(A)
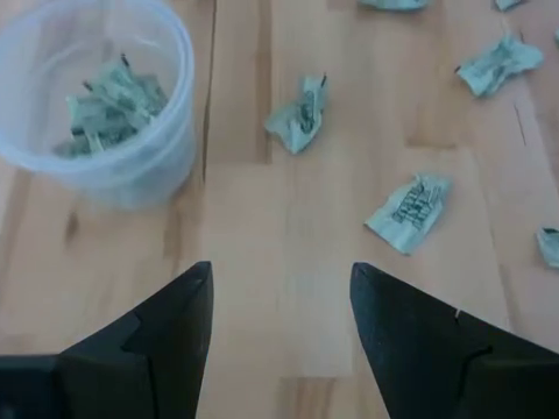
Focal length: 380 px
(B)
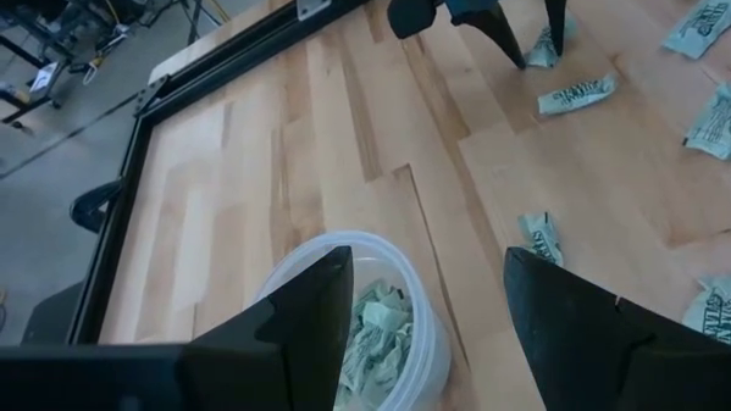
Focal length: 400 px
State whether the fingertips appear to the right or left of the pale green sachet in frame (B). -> Left
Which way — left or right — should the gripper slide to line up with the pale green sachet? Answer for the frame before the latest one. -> Right
